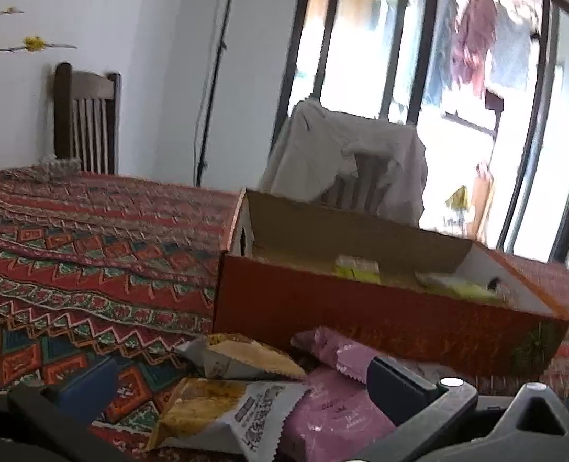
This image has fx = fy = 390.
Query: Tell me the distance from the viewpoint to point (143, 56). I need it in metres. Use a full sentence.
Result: Point (143, 56) appears at a camera distance of 1.387 m.
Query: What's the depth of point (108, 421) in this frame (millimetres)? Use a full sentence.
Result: Point (108, 421) is at a depth of 179 mm.
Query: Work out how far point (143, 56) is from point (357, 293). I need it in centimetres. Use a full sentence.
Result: Point (357, 293) lies at a distance from point (143, 56) of about 147.6 cm.
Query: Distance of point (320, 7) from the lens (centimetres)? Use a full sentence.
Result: Measured from the camera, point (320, 7) is 192.4 cm away.
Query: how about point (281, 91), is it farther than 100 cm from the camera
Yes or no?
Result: Yes.
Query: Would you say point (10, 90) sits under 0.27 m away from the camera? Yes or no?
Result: No.
